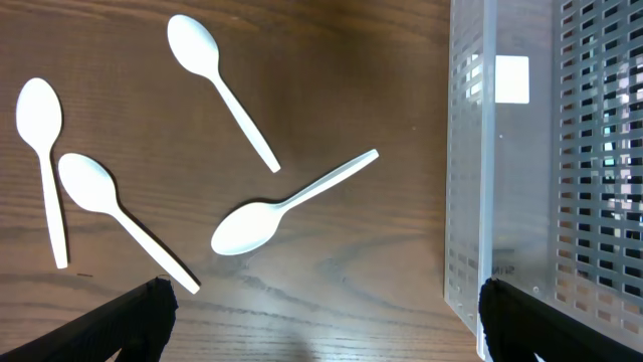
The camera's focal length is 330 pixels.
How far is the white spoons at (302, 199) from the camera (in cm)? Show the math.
Physical size ≈ 14.5 cm
Edges: (211, 246), (353, 174)
Apparent size = sqrt((353 - 211)^2 + (246 - 174)^2) = 159 px
Depth = focal length * physical size / apparent size = 330 * 14.5 / 159 = 30.1 cm
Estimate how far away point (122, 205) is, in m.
0.29
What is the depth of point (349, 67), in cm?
30.3
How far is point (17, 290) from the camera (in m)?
0.28
